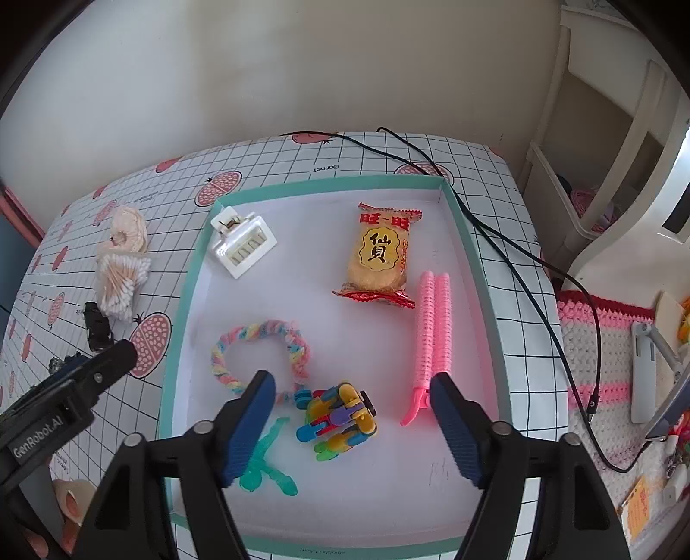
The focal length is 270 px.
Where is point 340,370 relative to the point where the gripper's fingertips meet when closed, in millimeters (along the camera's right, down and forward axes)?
(-8, 9, 48)

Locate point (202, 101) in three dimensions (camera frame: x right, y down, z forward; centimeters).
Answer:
(-27.2, -37.2, 32.4)

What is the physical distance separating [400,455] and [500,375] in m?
0.081

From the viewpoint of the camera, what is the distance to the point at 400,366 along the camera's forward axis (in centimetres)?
17.5

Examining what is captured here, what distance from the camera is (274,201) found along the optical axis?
0.800 ft

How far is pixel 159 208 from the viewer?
29.5 cm

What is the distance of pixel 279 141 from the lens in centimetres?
32.8

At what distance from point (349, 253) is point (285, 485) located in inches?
7.15

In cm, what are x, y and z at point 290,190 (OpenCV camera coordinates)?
(-5.8, -11.0, 23.6)

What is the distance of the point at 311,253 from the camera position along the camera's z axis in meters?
0.223

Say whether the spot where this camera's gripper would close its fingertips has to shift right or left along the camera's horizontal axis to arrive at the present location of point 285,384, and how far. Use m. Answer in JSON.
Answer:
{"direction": "left", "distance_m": 0.046}

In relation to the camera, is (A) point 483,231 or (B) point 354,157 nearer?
(A) point 483,231

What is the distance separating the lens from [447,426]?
0.284 ft

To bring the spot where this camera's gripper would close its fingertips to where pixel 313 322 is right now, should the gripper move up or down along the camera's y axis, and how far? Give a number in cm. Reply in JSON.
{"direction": "up", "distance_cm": 2.2}

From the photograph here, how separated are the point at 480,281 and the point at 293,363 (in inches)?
5.54

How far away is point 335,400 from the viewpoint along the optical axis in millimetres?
140

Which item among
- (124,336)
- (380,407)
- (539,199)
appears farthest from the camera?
(539,199)

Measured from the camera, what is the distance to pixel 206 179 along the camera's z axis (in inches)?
12.10

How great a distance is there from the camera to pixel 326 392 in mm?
145

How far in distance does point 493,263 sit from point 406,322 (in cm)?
10.2

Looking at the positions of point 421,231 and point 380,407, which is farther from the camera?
point 421,231

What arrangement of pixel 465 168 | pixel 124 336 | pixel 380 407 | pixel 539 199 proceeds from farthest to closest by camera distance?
pixel 539 199
pixel 465 168
pixel 124 336
pixel 380 407

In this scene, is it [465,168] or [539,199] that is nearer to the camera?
[465,168]

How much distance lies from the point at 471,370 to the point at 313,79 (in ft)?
1.453

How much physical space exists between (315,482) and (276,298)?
0.461 ft

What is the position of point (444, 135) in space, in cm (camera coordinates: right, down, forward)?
(15.8, -28.2, 35.8)

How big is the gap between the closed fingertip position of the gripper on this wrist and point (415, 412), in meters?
0.047
